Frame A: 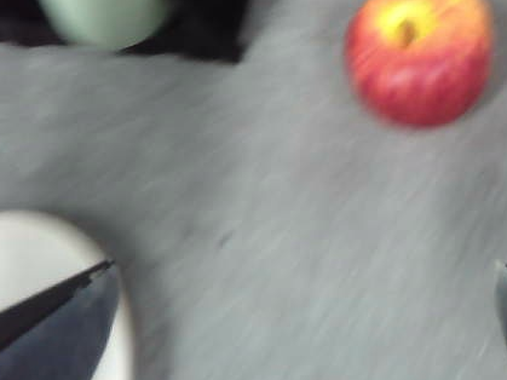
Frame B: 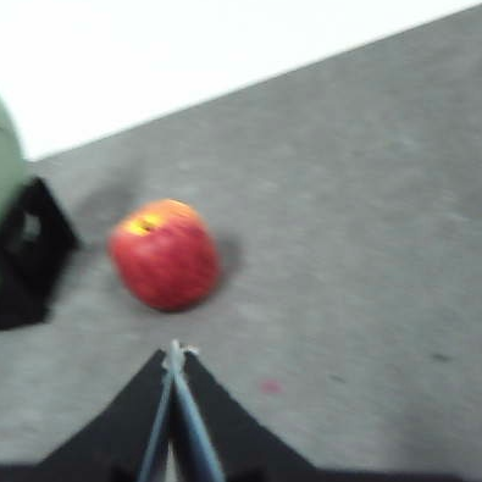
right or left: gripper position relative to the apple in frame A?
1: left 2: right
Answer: 1
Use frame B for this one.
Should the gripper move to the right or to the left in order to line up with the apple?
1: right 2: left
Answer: 2
